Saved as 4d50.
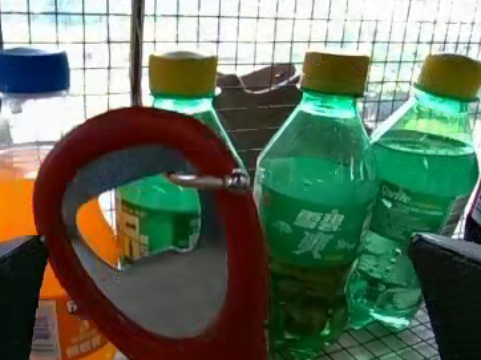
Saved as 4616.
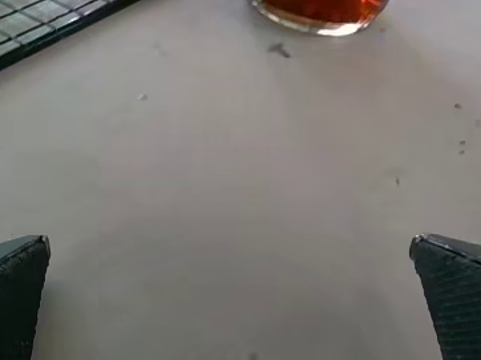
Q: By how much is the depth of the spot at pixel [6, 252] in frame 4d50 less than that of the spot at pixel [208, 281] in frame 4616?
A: 2.7 cm.
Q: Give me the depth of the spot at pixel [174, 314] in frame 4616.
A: 10.3 cm.
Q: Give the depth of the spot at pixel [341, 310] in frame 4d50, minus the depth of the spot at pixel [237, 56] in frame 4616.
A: 11.7 cm.
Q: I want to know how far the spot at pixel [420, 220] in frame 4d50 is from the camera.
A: 28.7 cm.
